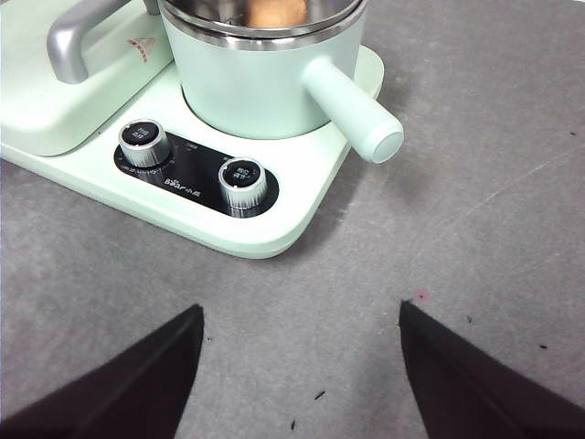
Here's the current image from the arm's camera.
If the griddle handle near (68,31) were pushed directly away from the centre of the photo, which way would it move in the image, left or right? Left.
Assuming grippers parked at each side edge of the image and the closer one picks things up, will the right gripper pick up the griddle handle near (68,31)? No.
